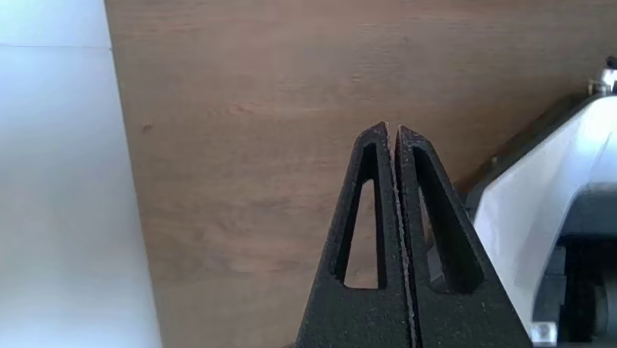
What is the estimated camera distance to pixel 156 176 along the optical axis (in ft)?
3.059

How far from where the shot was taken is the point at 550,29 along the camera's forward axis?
0.751 m

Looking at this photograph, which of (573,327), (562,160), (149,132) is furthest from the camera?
(149,132)

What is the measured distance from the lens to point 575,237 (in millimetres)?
564

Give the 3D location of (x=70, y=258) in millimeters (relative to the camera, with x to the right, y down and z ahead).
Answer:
(-329, 116, 720)

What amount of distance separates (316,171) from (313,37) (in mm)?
234

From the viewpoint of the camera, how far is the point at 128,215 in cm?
90.3

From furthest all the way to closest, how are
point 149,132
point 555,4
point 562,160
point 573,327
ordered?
point 149,132
point 555,4
point 573,327
point 562,160

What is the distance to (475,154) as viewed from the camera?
831 millimetres

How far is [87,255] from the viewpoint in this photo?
0.764 m

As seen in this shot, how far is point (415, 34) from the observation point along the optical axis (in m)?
0.785

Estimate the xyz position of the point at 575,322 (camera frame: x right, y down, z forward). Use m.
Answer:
(0.343, 0.190, 0.606)

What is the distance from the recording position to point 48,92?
68.0cm

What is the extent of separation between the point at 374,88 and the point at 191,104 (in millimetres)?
320

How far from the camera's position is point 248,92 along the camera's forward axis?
2.803 ft

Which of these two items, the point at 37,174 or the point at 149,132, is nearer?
the point at 37,174

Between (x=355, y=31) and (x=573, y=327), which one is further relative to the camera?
(x=355, y=31)

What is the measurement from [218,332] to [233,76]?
531 millimetres

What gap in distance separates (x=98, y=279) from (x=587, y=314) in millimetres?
699

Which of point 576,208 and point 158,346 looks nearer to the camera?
point 576,208

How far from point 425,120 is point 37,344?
0.638 m

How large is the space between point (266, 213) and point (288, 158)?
4.69 inches

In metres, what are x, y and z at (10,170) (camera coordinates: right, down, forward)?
(-0.344, -0.004, 0.604)
